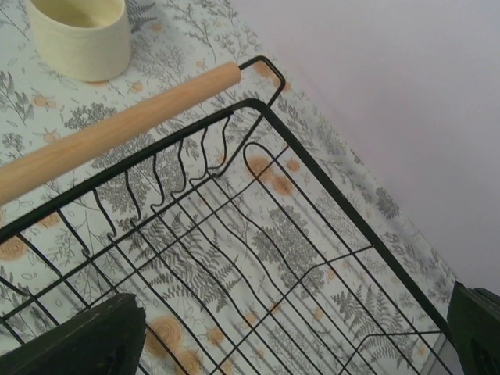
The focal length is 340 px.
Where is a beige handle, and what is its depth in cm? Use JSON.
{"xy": [1, 185], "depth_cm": 17.6}
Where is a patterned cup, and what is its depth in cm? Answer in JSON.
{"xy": [96, 58], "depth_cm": 38.1}
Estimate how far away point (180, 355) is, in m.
0.359
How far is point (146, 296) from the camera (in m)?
0.365
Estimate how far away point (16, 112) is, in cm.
36.7
